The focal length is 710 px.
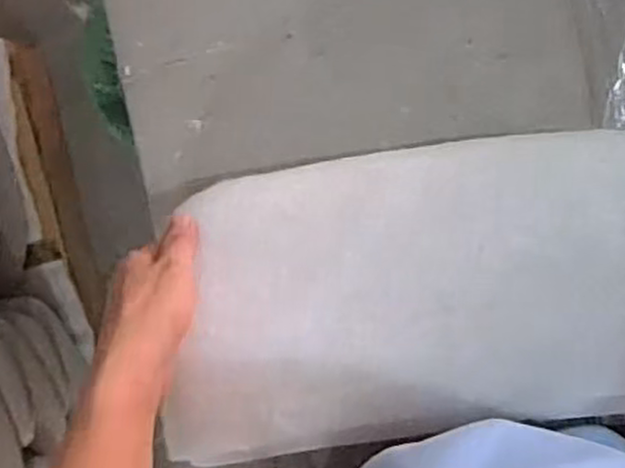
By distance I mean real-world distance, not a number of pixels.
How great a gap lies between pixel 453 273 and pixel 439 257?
0.053 feet

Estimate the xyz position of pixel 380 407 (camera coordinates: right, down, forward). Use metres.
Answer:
(0.054, 0.132, 0.550)

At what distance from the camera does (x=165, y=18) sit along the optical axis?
65.9 centimetres

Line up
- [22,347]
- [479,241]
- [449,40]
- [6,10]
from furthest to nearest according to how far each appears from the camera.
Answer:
1. [6,10]
2. [22,347]
3. [449,40]
4. [479,241]

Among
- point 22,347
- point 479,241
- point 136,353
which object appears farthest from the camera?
point 22,347

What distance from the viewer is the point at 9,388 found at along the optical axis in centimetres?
117.3

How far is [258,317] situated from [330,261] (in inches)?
2.75

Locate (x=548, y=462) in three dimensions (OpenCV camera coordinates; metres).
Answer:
(0.127, 0.122, 0.375)

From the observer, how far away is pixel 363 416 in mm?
552

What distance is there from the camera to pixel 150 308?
0.509 metres

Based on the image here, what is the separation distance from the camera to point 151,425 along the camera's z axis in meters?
0.503

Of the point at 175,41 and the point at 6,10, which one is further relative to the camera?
the point at 6,10

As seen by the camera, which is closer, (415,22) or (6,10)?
(415,22)

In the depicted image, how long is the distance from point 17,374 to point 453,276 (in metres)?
0.889

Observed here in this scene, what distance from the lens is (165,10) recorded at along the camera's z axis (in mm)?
659

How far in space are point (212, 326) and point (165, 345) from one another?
0.232 feet

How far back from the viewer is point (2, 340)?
47.39 inches

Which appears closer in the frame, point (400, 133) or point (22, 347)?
point (400, 133)

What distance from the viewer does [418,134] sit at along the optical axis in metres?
0.599

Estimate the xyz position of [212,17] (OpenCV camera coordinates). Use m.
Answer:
(-0.088, -0.195, 0.650)

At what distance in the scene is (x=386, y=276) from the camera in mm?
549

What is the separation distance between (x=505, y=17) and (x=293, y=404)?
364 millimetres

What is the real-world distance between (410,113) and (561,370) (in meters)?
0.245
